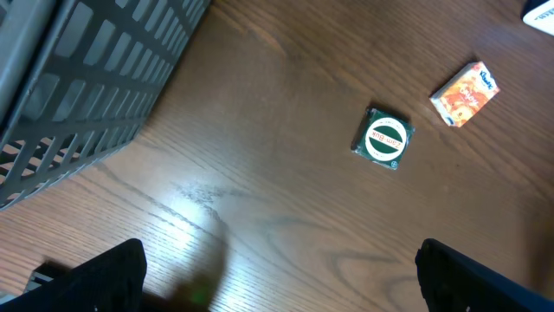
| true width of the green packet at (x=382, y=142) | 64 millimetres |
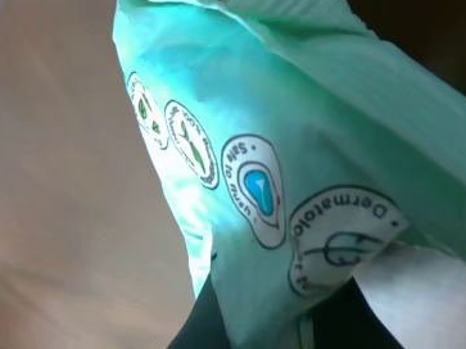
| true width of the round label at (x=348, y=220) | 12 millimetres |
